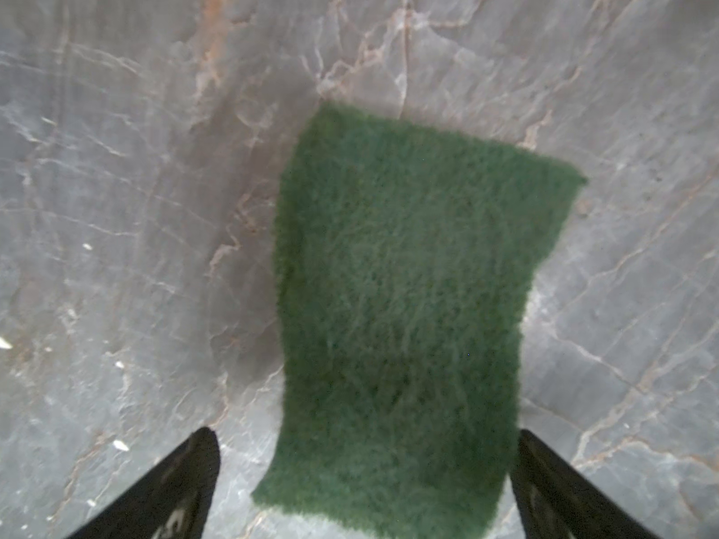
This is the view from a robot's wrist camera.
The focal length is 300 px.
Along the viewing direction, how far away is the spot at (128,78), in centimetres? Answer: 9.3
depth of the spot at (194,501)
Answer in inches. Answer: 3.1
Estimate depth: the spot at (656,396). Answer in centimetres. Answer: 9.8
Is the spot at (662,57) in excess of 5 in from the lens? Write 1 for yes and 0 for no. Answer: 0
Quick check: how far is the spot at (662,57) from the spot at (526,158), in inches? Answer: 1.6
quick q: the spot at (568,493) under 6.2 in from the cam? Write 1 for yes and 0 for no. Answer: 1
